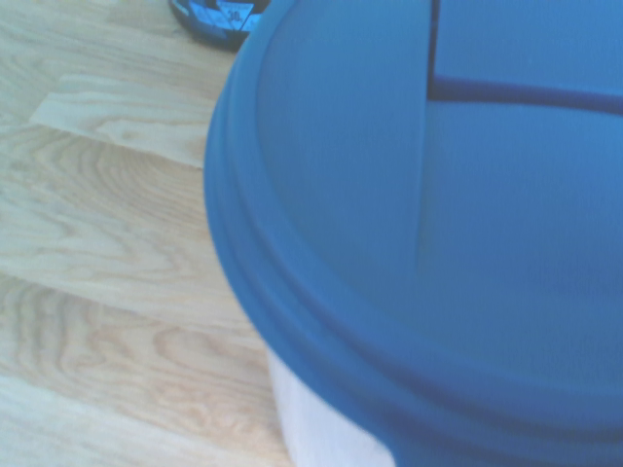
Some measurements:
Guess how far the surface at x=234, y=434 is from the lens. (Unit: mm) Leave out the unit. 285
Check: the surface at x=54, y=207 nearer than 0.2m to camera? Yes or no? no
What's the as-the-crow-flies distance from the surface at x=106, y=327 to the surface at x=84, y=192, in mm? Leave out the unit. 91
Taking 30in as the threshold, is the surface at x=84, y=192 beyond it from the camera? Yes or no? no
